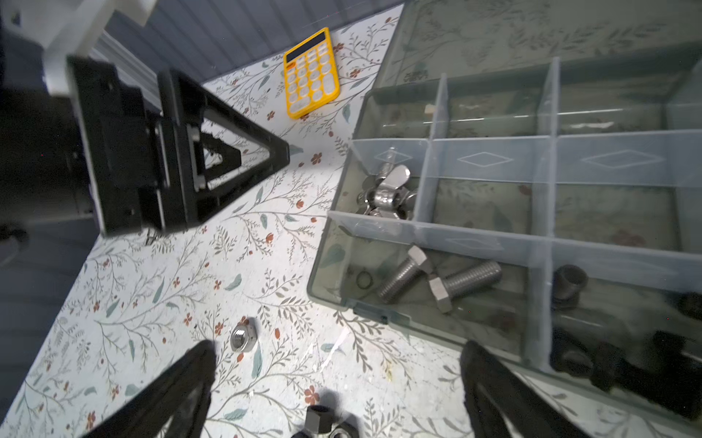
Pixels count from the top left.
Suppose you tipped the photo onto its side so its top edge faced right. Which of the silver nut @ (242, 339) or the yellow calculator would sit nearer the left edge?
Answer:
the silver nut
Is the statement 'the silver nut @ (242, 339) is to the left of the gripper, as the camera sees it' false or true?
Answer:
true
